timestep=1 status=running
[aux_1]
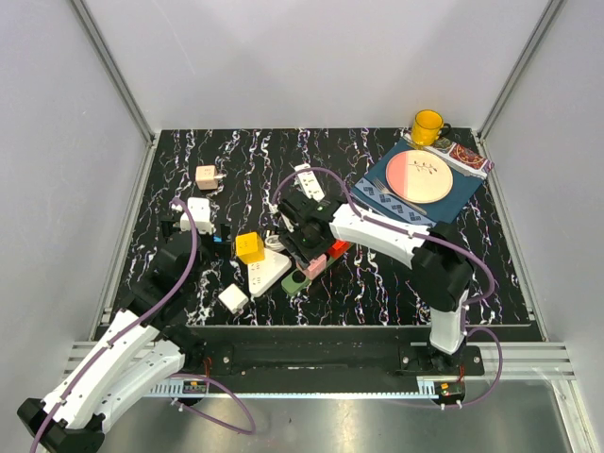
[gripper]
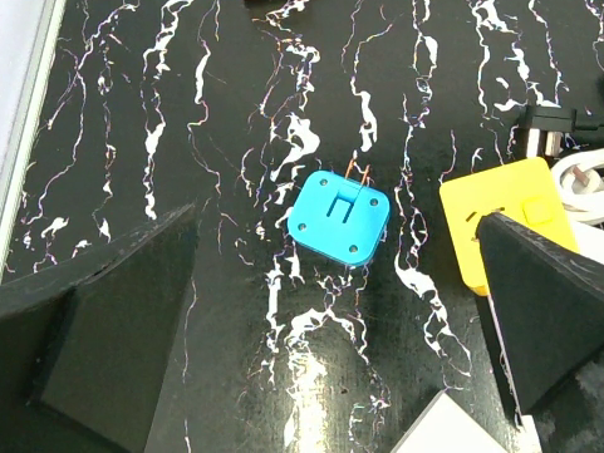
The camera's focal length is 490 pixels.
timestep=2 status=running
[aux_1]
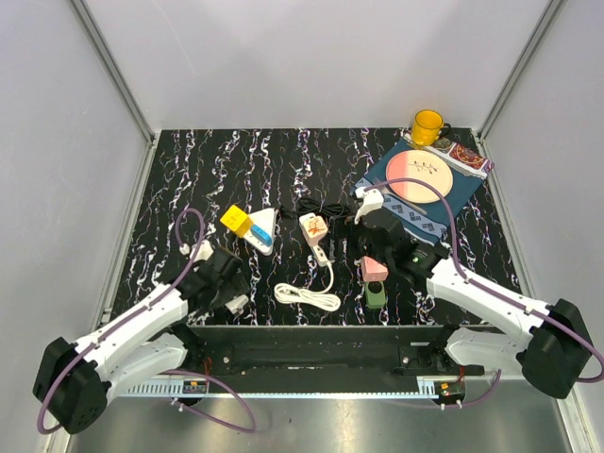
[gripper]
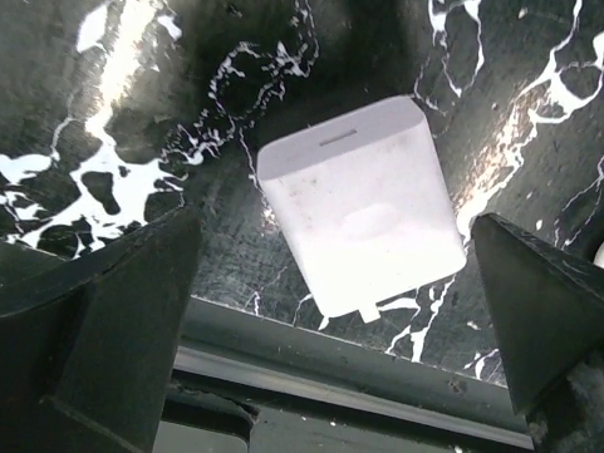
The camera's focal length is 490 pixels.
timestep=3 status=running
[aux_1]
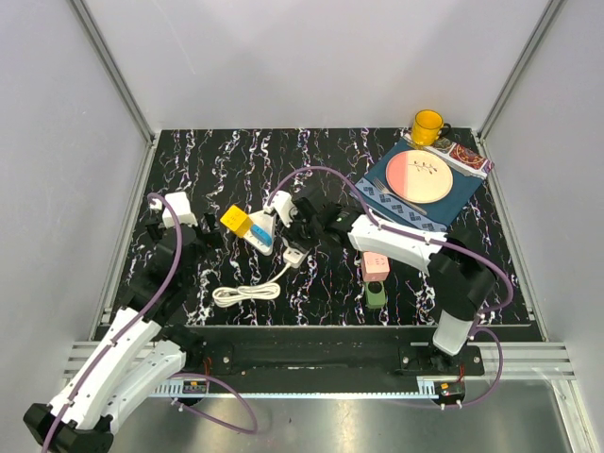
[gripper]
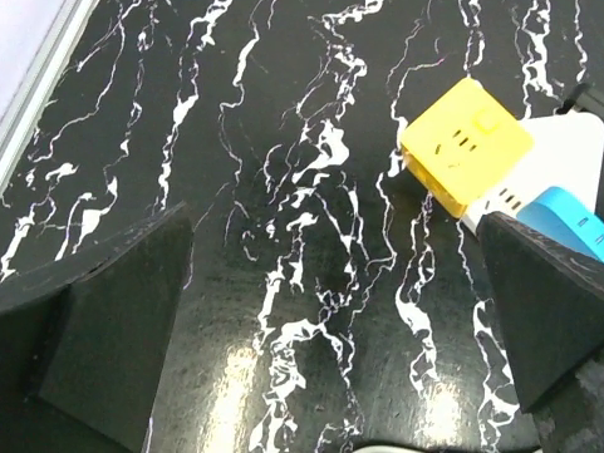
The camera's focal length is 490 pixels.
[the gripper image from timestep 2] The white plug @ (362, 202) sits one centimetre from the gripper's fingertips.
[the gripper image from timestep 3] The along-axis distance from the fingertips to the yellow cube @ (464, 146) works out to eleven centimetres.
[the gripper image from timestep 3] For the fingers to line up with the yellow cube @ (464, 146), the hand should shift seven centimetres right.
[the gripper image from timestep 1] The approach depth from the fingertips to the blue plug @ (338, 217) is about eleven centimetres.
